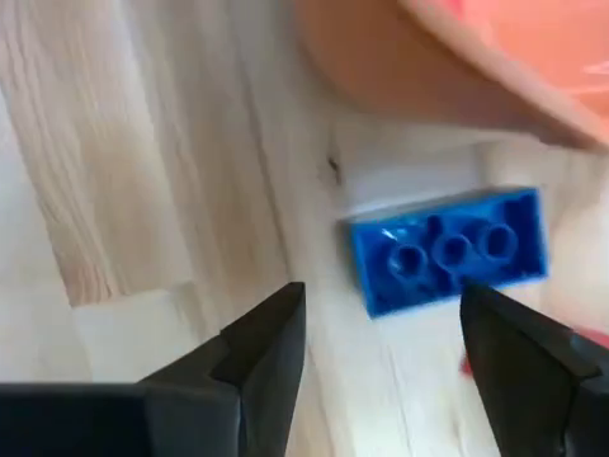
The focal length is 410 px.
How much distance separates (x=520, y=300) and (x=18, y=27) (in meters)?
0.205

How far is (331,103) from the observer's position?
0.484ft

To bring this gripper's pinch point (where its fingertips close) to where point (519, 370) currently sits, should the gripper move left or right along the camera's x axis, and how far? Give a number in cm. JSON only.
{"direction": "right", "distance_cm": 1.9}

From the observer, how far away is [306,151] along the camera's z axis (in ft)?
0.489

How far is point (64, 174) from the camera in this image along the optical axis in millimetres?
146

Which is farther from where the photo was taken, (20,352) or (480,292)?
(20,352)

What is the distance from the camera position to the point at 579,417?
2.19 inches

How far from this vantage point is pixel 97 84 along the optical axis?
0.143 m

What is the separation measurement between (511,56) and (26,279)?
19.1cm

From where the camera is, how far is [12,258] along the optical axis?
5.85 inches

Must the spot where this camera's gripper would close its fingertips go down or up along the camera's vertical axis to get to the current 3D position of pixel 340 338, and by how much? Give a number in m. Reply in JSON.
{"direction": "down", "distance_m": 0.023}

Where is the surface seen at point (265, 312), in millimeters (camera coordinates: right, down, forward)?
(-8, 18, 86)

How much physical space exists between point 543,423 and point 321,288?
0.097 metres

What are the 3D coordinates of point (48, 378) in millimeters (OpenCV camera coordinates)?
(-91, 54, 154)

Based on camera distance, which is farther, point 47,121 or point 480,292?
point 47,121

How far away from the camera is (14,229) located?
147 mm

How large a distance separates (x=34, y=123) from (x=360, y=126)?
0.110 meters

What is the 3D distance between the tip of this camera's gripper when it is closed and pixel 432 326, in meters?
0.064

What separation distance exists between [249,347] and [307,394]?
10.0 cm

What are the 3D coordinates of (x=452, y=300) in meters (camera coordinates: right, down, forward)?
(0.059, 0.029, 0.158)

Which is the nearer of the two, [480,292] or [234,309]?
[480,292]

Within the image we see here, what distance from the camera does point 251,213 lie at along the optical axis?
15.1 cm

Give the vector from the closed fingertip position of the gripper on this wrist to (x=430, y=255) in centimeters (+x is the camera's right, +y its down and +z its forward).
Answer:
(2.8, -0.9, 4.4)

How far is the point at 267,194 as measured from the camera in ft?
0.493

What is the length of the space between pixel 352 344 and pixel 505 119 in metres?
0.105
